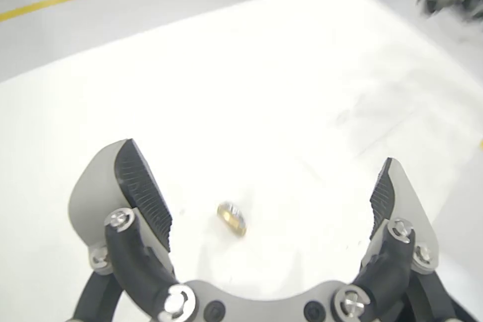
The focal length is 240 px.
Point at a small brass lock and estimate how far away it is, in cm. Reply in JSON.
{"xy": [231, 220], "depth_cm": 30.7}
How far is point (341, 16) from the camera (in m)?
0.617
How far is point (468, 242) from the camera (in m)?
1.124
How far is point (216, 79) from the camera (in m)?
0.429
